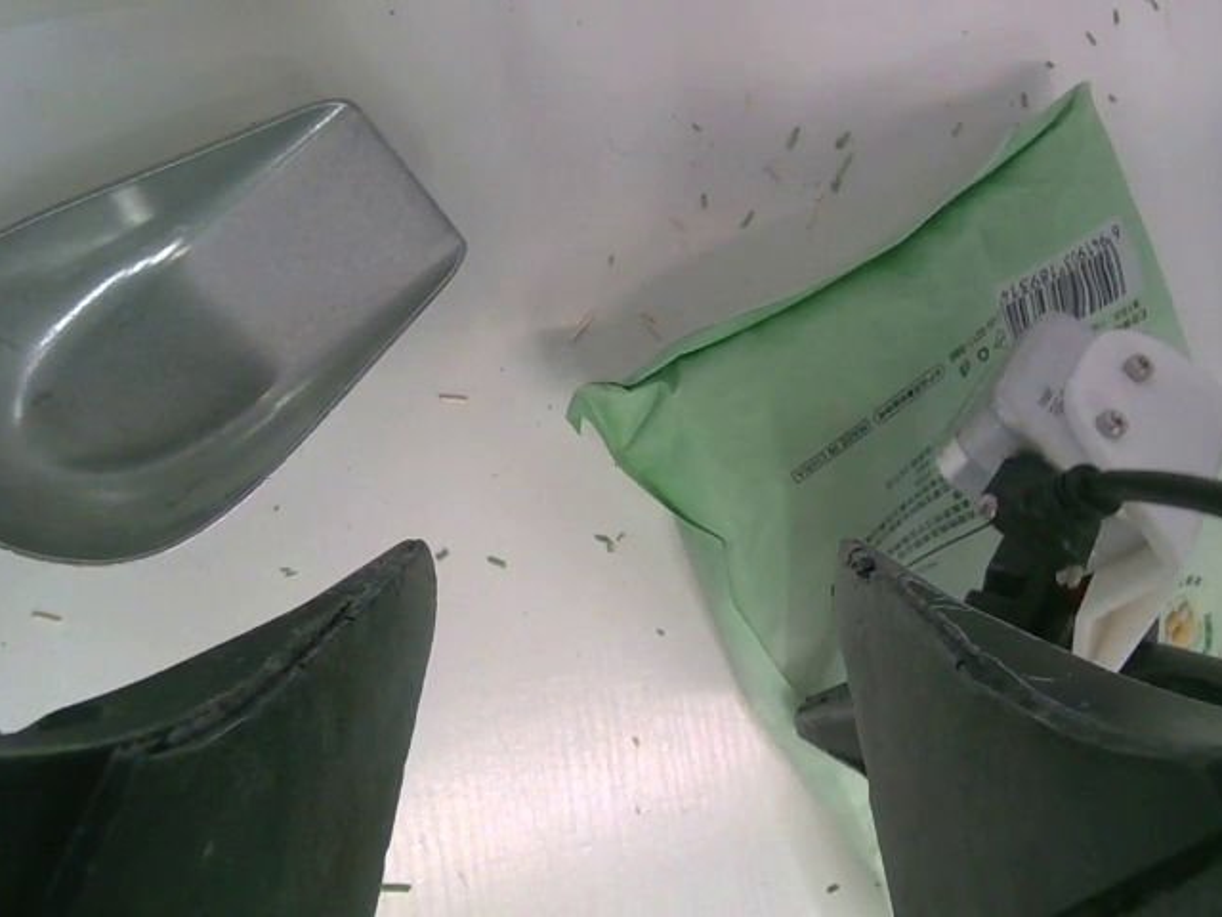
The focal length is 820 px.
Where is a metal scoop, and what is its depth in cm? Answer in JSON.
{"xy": [128, 348], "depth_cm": 22.1}
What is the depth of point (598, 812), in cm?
28.5
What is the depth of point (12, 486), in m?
0.201
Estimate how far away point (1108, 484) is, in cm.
14.4
